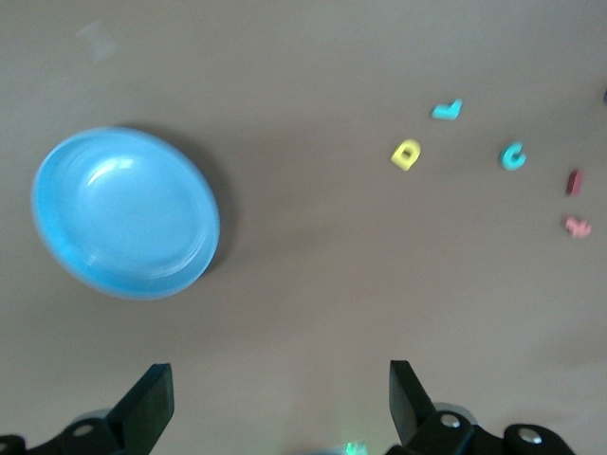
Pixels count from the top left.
| L/R of the blue plate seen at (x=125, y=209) w.r.t. gripper | left |
